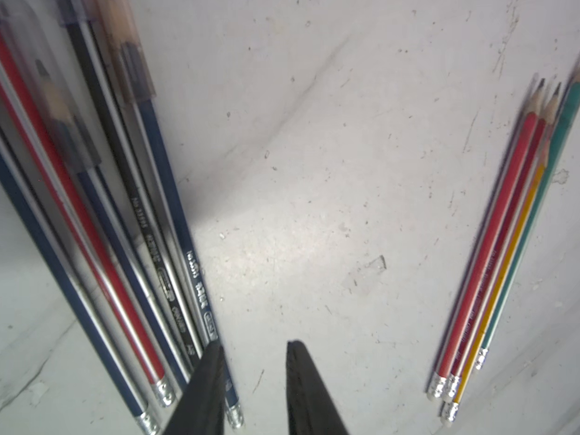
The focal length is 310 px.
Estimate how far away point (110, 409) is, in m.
0.136
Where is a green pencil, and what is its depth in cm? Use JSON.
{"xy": [573, 98], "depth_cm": 16.5}
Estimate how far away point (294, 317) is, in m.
0.153
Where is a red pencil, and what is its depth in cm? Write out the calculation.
Position in the image: (483, 259)
Opposite edges: (437, 397), (543, 81)
Size in the image = √((543 − 437)² + (397 − 81)²) = 333 px
Actual size ≈ 18.5 cm
Distance from the camera = focal length × actual size / size in the image = 310 × 18.5 / 333 = 17.2 cm
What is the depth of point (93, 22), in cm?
9.5
